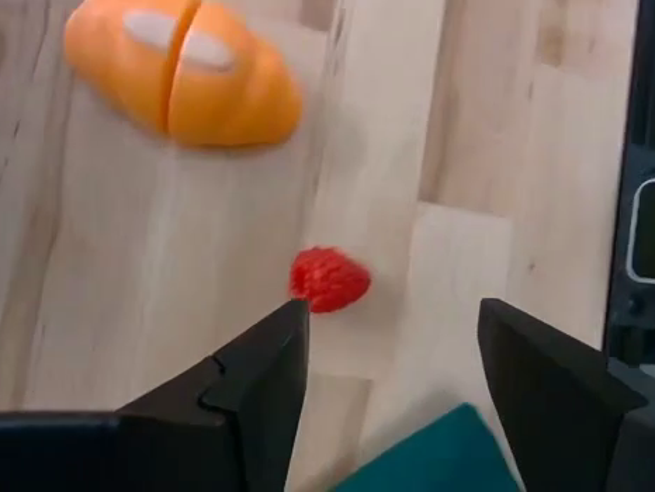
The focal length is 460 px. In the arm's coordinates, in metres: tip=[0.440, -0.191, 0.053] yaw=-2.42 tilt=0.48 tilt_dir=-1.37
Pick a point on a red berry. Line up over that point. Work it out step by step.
Red berry: pixel (328, 280)
Spot straight below the gripper: (356, 307)
Gap right in the picture ≈ -0.011 m
Gap up in the picture ≈ 0.009 m
Picture right, in the arm's axes = (cos(yaw), sin(yaw)) = (cos(-2.42), sin(-2.42)) = (-0.751, -0.661)
Picture up, in the arm's axes = (-sin(yaw), cos(yaw)) = (0.661, -0.751)
Move = gap right × picture right + gap up × picture up = -0.011 × (-0.751, -0.661) + 0.009 × (0.661, -0.751) = (0.014, 0.001) m
Goal = tip + move = (0.440, -0.191) + (0.014, 0.001) = (0.454, -0.190) m
Distance to move = √(0.014² + 0.001²) = 0.014 m
Lined up before moving (within 0.02 m)? 0.014 < 0.02, so yes
